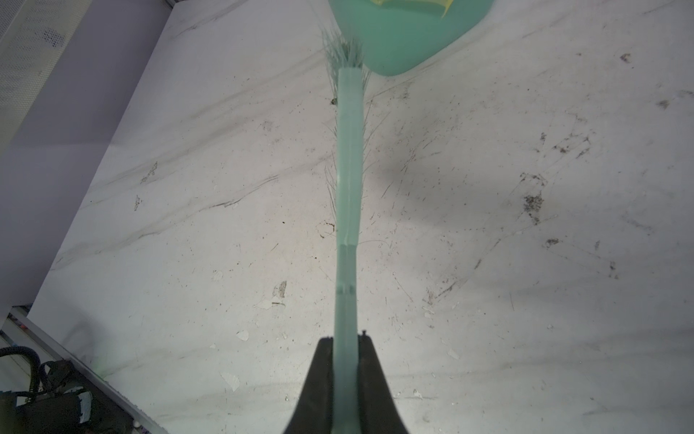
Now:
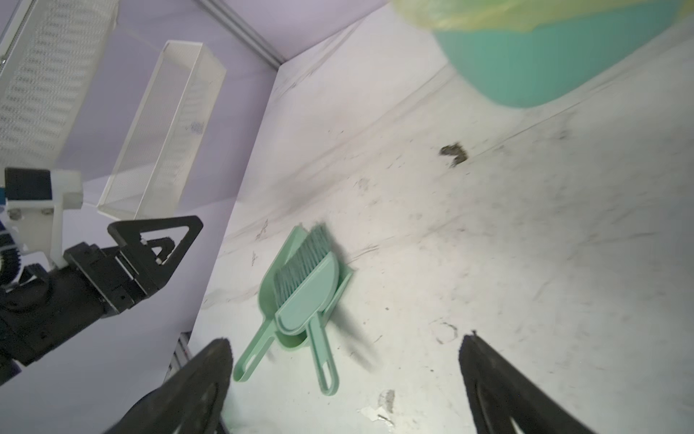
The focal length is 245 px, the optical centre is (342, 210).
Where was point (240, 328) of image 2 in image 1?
[118, 275]
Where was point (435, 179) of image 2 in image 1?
[326, 122]
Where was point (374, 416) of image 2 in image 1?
[268, 305]
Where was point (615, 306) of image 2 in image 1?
[420, 193]
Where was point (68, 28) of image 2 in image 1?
out of view
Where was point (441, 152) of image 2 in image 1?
[332, 102]
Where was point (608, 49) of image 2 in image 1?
[427, 41]
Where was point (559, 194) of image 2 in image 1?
[400, 131]
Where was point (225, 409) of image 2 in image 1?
[95, 361]
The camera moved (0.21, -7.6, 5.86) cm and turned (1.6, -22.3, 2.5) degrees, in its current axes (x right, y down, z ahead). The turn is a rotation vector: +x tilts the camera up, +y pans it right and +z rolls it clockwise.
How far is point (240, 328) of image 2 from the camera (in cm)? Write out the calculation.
In image 1: (118, 275)
Lens distortion: small, but non-square pixels can throw off triangulation
Depth by eye ≈ 44.5 cm
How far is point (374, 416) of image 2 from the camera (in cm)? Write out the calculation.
In image 1: (268, 305)
Lens distortion: small, but non-square pixels can throw off triangulation
Depth by eye ≈ 24.4 cm
